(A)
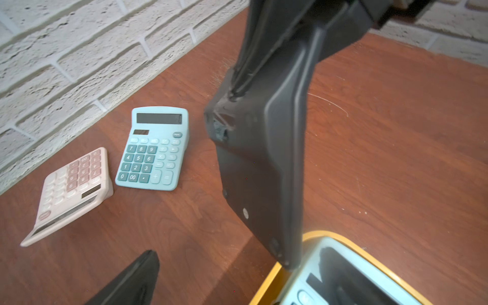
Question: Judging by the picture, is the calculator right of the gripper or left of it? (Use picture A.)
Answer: left

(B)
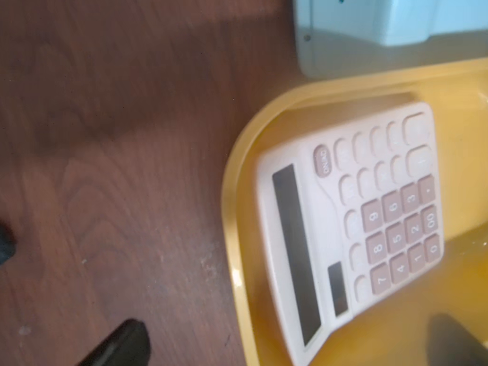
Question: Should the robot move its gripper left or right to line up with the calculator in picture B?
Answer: right

